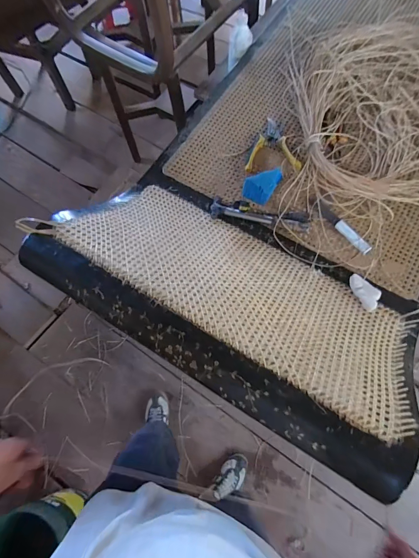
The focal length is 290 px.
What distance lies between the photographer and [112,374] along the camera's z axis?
1.323m

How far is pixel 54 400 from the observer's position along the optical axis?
1.282 meters

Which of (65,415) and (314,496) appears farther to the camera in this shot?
(65,415)

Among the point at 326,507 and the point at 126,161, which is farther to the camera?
the point at 126,161

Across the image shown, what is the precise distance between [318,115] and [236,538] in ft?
2.937

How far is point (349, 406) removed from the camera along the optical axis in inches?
17.10

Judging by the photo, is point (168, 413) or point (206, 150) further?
point (168, 413)

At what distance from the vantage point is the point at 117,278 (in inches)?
20.64

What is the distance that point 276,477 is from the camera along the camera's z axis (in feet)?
3.679

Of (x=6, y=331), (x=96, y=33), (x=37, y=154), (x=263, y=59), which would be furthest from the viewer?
(x=37, y=154)

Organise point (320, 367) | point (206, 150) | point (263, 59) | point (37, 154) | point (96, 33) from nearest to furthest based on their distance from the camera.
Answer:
point (320, 367)
point (206, 150)
point (263, 59)
point (96, 33)
point (37, 154)

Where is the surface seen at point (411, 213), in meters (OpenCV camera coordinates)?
(0.483, -0.155, 0.691)

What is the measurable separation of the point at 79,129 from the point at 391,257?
202.2 cm

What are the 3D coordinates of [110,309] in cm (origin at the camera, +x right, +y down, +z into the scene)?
(-17.5, 5.6, 51.7)

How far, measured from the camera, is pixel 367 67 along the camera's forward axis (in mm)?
812

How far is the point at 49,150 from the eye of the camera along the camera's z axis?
190.6cm

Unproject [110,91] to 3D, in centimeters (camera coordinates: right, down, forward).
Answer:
(-45.8, -87.2, 140.8)

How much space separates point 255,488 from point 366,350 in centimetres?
91.9

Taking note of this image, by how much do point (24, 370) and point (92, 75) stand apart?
1.895 metres

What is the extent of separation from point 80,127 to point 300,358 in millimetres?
2089

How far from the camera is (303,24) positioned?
916 mm

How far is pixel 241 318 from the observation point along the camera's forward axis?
0.514m

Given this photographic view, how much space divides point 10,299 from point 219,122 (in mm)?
1311
